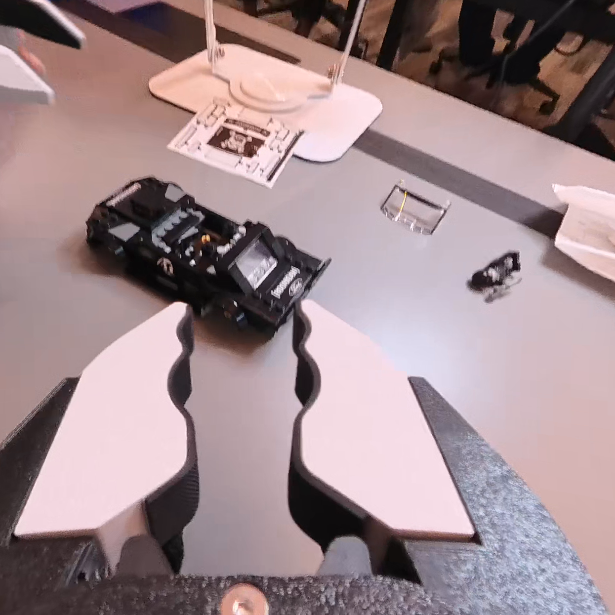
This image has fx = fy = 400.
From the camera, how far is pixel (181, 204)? 0.273 m
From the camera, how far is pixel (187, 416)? 0.079 m
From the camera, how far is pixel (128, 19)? 0.524 m
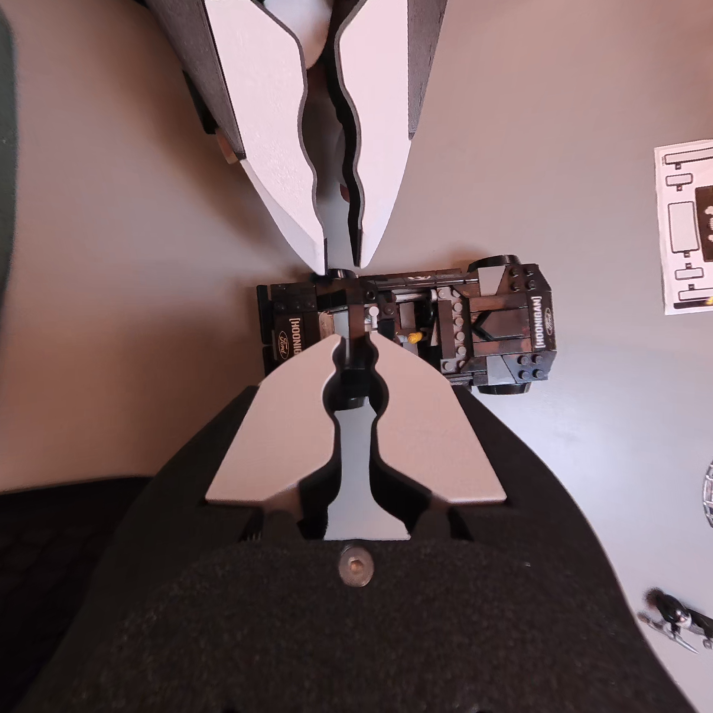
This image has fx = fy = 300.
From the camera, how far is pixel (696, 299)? 0.191 m
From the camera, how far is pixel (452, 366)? 0.164 m
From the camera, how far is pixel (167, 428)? 0.185 m
